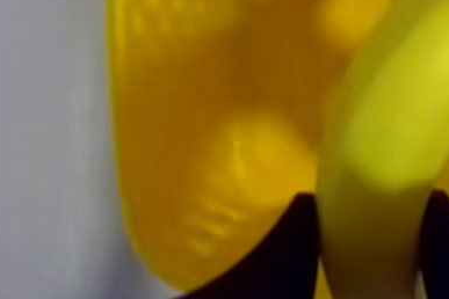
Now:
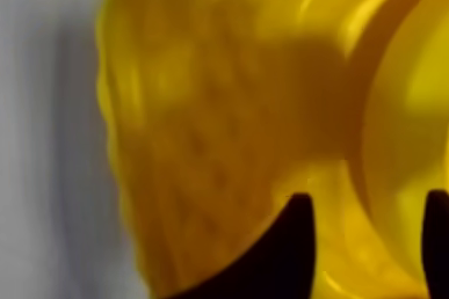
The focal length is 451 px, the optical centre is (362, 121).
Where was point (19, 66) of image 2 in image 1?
[65, 38]
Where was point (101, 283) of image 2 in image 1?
[101, 193]
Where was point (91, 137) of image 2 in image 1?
[107, 85]
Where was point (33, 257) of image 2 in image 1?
[55, 175]
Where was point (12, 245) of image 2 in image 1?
[42, 166]
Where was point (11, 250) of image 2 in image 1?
[40, 171]
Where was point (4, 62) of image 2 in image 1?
[55, 35]
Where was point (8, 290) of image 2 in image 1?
[33, 204]
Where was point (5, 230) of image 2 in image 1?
[38, 154]
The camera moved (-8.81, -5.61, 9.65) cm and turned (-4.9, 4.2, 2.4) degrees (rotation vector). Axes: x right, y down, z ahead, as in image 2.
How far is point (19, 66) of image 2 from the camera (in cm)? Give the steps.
Same point in image 1: (65, 38)
Lens distortion: too large to triangulate
Depth by eye ≈ 20.2 cm
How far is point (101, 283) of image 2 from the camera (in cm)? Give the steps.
Same point in image 1: (101, 193)
Lens distortion: too large to triangulate
Depth by eye ≈ 23.0 cm
